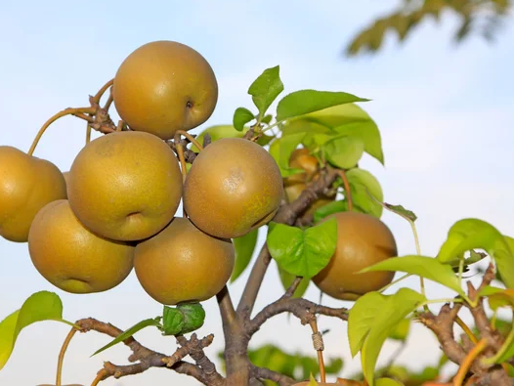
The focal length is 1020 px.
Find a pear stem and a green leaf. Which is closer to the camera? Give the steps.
Pear stem: at (56, 118), depth ~ 89.4 cm
Green leaf: at (420, 270), depth ~ 69.7 cm
Depths: 69.7 < 89.4
Closer to the camera: green leaf
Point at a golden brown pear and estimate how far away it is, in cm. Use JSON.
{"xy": [125, 185], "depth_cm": 76.2}
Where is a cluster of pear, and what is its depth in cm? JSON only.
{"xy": [136, 191], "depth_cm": 76.3}
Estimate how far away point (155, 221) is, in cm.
79.0
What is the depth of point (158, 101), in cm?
82.4
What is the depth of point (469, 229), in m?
0.700
